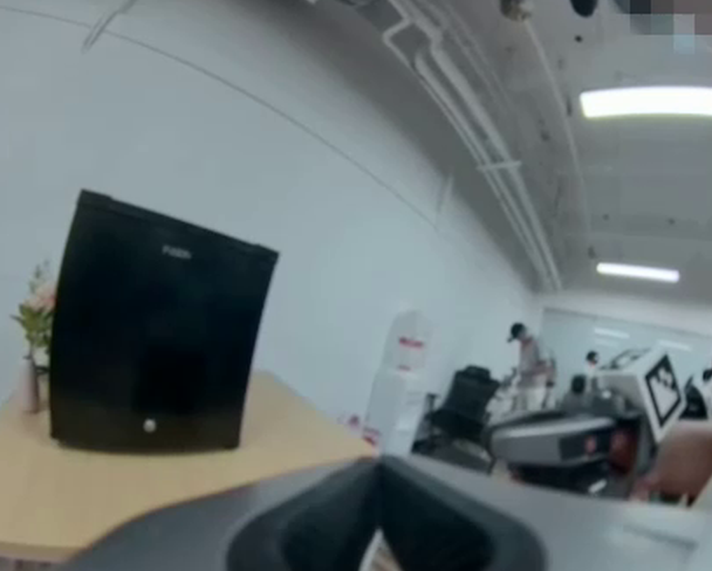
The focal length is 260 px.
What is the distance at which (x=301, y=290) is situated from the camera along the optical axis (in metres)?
1.53

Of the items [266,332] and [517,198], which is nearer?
[266,332]

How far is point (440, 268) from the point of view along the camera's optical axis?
2478 millimetres

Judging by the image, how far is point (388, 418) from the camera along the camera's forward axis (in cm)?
174.8

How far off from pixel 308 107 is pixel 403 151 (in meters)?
0.89

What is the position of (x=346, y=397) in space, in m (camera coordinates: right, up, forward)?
(-0.076, -0.805, 1.782)

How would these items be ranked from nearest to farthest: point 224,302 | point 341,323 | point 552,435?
point 552,435 → point 224,302 → point 341,323

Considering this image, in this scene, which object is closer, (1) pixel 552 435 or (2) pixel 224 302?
(1) pixel 552 435

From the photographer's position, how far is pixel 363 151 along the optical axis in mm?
1797

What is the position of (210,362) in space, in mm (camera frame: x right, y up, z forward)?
(-307, -152, 497)

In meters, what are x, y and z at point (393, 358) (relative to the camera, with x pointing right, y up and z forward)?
(0.288, -0.563, 1.949)

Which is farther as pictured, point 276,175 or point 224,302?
point 276,175

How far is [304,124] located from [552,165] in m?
3.39

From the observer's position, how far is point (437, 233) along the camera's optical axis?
2.41 meters

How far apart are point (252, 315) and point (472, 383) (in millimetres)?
2682

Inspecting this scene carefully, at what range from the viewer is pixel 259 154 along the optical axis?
1332 mm

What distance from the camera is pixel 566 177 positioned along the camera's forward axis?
9.889ft

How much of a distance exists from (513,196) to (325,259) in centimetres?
217.7

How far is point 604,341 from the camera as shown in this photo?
3420 mm

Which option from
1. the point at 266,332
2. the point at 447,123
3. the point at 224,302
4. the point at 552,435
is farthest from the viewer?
the point at 447,123

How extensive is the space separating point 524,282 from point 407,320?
3.71 m

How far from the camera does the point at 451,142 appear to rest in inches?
99.64

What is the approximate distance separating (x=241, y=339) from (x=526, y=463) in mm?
549
